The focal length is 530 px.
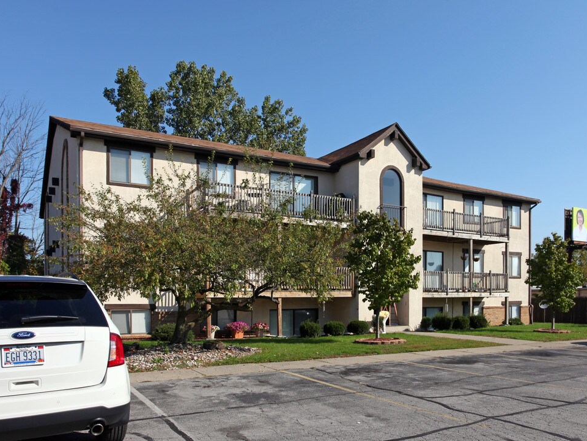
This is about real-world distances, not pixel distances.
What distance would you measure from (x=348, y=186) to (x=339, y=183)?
0.79 metres

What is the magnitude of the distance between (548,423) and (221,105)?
129ft

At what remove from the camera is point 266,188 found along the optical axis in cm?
1982

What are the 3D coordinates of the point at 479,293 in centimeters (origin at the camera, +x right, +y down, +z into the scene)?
(901, 354, 2569)

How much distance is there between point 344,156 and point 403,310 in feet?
24.3

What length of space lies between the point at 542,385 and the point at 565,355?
6.18m

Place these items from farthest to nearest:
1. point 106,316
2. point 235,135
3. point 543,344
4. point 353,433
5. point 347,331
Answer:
point 235,135 → point 347,331 → point 543,344 → point 353,433 → point 106,316

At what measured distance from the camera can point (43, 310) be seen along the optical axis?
4.87 meters

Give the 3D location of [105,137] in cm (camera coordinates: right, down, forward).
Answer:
(-655, -289, 1840)

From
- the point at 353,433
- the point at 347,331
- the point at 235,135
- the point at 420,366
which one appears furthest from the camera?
the point at 235,135

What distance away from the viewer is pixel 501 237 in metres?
27.0

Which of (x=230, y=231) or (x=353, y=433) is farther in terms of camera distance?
(x=230, y=231)

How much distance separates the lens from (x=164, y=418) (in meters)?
7.19

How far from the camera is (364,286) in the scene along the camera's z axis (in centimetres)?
1804

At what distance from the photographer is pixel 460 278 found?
25.5 metres

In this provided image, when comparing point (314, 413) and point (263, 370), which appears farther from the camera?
point (263, 370)

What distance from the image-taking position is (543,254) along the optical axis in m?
23.3

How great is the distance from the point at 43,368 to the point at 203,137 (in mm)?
39350

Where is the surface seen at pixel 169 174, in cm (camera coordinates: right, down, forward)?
(-459, -171, 1960)

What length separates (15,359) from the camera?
14.9ft

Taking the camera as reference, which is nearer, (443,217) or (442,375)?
(442,375)

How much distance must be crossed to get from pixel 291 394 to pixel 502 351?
9.60 meters

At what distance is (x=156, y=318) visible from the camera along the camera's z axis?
751 inches
